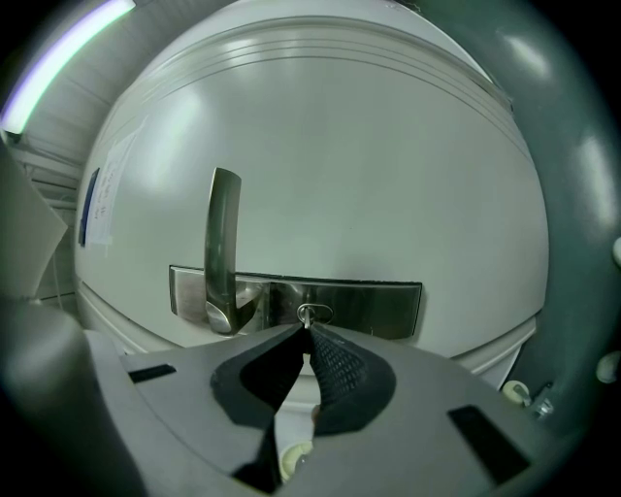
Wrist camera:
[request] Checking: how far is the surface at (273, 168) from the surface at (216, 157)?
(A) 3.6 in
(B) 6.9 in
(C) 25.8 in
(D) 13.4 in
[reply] A
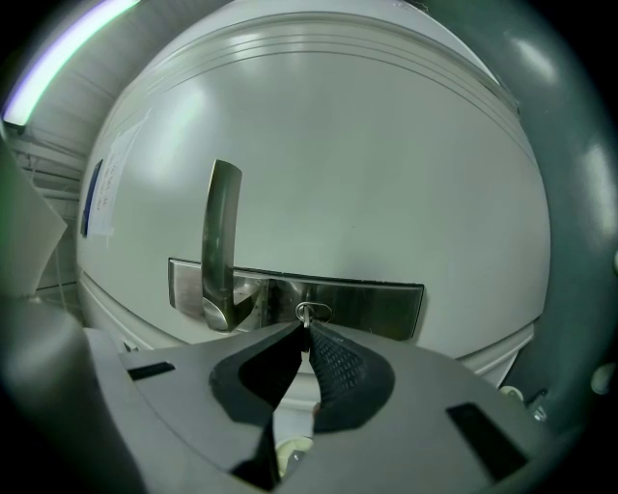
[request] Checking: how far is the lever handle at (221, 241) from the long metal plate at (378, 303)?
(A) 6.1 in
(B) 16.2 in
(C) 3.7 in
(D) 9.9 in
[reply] A
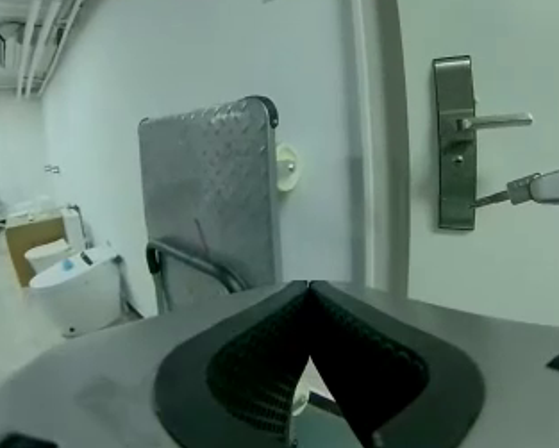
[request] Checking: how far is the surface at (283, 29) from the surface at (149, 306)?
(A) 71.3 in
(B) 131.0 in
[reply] A
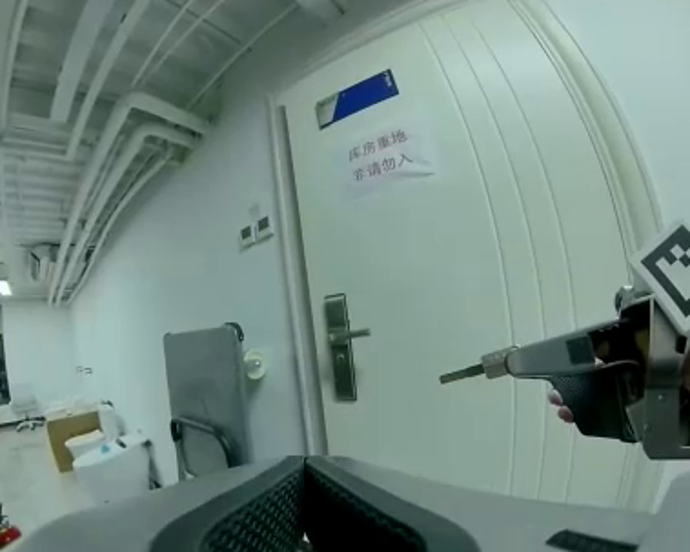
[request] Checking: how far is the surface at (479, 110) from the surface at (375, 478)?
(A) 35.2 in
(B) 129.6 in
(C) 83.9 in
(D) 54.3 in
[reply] A
